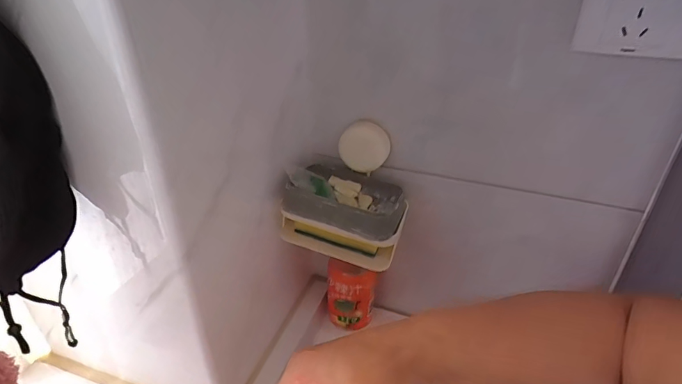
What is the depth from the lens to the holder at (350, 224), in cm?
45.7
